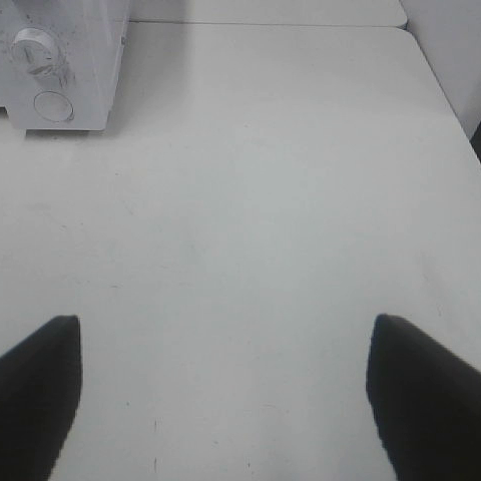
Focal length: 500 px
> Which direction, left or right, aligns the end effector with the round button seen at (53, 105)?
left
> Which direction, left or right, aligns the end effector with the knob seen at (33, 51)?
left
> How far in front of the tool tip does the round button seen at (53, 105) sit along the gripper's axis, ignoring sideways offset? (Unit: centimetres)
39.5
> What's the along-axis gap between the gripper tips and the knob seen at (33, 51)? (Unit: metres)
0.348
